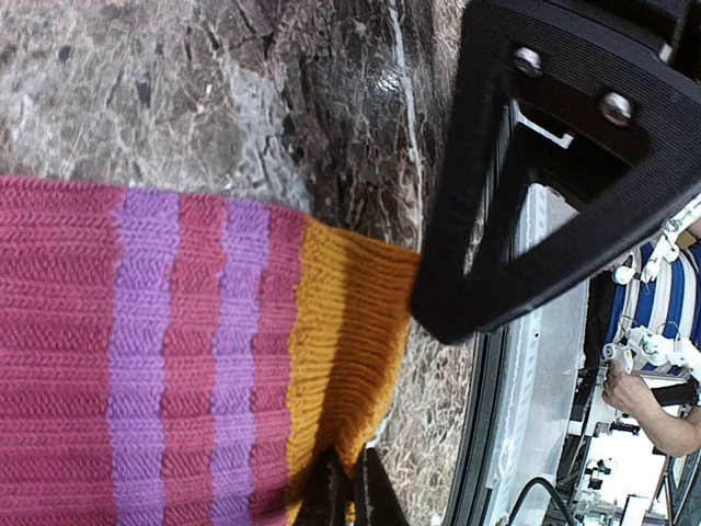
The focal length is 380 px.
is the surface at column 409, row 99 behind the surface at column 546, row 450 depth-wise
Answer yes or no.
=> No
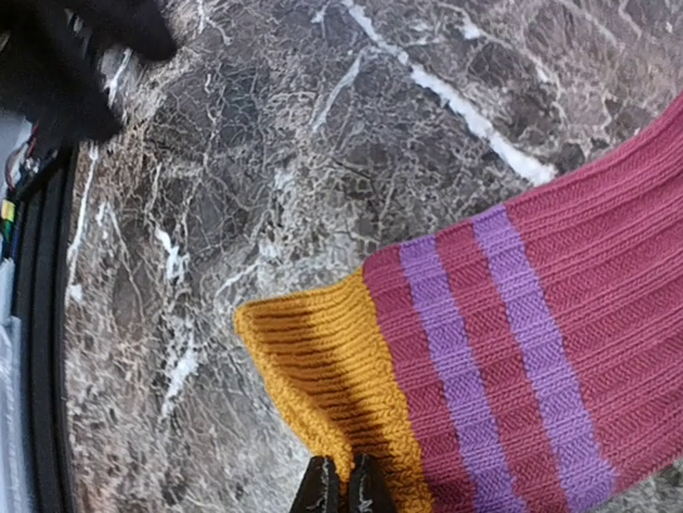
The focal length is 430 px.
is the surface at column 114, row 418 behind the surface at column 451, row 469 depth-wise
Answer yes or no.
=> Yes
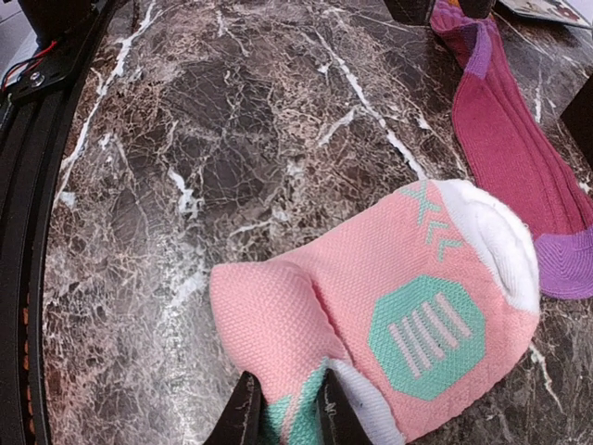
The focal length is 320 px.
is the surface at column 357, row 387 behind the surface at column 179, row 340 depth-wise
Answer yes or no.
=> No
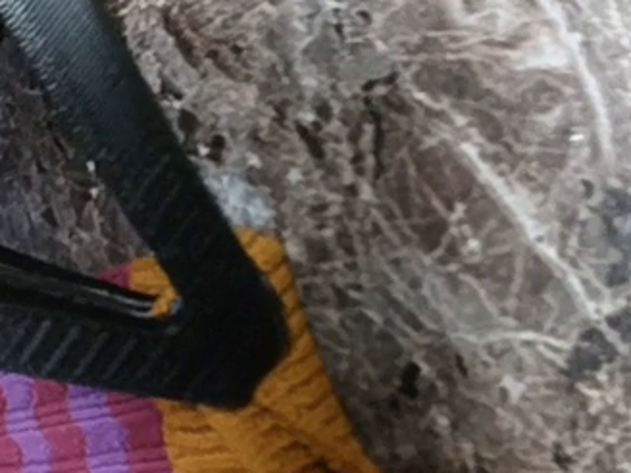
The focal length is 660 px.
is the surface at column 489, row 260 behind the surface at column 16, row 383 depth-wise
Answer yes or no.
=> No
